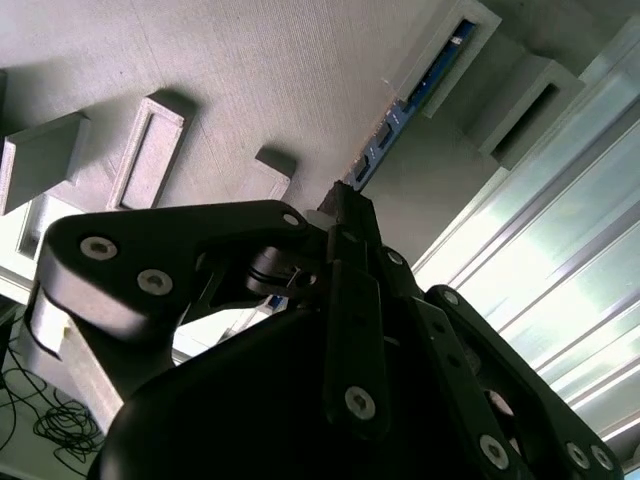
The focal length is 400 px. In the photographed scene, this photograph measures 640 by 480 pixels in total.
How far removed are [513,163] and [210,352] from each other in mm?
121

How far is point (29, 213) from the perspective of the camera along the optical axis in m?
0.20

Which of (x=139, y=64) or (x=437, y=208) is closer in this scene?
(x=139, y=64)

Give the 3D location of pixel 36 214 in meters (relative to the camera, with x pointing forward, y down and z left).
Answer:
(0.202, -0.012, 0.145)

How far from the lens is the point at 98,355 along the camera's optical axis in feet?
0.21

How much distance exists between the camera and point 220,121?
0.16 metres

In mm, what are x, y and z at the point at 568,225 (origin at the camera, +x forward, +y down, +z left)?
(182, -6, -116)

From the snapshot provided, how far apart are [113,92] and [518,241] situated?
192 millimetres

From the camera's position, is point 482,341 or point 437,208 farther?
point 437,208

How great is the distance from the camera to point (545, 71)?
4.88 inches

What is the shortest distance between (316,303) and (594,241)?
16.0 cm

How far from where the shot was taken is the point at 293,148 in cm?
16.7

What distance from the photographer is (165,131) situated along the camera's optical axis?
15.7 centimetres

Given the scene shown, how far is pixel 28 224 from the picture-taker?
0.673 ft

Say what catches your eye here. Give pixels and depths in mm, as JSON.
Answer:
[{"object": "grey plastic tray", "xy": [150, 158], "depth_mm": 163}]

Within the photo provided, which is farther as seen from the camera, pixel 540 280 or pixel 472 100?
pixel 540 280

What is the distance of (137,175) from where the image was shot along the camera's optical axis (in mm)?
168

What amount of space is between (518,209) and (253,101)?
4.98 inches
